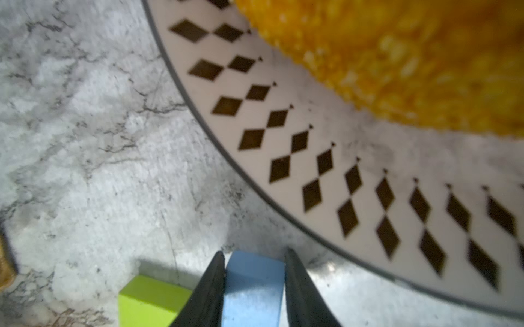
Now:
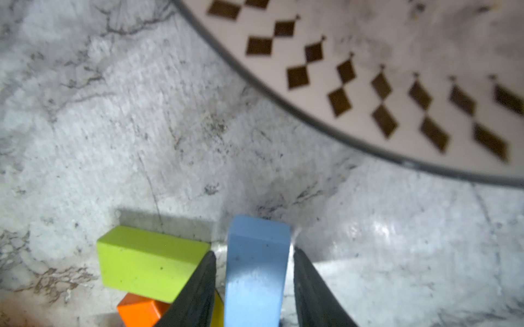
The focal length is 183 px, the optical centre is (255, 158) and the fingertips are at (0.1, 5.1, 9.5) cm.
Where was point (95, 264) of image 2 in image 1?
[112, 309]
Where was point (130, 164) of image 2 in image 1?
[153, 220]
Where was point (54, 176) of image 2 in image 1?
[83, 225]
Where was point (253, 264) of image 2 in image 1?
out of view
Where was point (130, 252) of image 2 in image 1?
[149, 307]
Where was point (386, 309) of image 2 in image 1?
out of view
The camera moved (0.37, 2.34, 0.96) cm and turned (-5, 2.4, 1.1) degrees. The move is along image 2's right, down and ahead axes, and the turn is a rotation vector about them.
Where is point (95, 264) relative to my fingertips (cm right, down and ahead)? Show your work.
Match in image 1: (112, 309)
Lens distortion: small, but non-square pixels can throw off triangulation
Depth by eye: about 12.4 cm
Right of the camera: about -10.8 cm
Down from the camera: about 6.7 cm
From the fingertips = (right, down, depth) - fingertips = (-10.8, 6.7, 12.4) - (0.1, 5.1, 9.5) = (-10.9, 1.6, 2.9) cm
Would closing now pinch that exact spot? no
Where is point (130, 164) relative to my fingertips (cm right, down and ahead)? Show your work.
Match in image 1: (153, 220)
Lens distortion: small, but non-square pixels can throw off triangulation
Depth by eye: about 10.2 cm
Right of the camera = (x - centre x) * depth / focal length = (130 - 255) * 10.2 / 183 = -7.0 cm
Down from the camera = (y - centre y) * depth / focal length = (164 - 158) * 10.2 / 183 = 0.3 cm
From the fingertips = (right, down, depth) - fingertips = (-7.0, 0.3, 10.2) - (0.1, 5.1, 9.5) = (-7.1, -4.8, 0.7) cm
Would closing now pinch that exact spot? no
